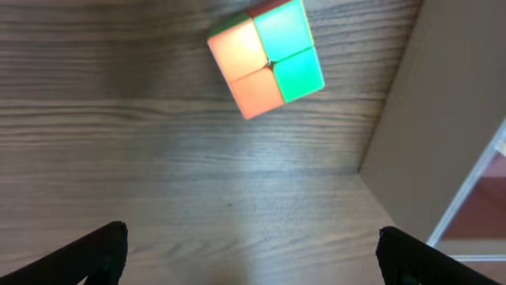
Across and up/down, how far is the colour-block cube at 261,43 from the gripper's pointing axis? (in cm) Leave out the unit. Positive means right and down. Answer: [0.5, -6.0]
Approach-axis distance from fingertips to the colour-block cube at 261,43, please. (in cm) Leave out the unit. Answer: 7.2
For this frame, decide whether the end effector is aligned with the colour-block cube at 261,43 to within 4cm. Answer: No.
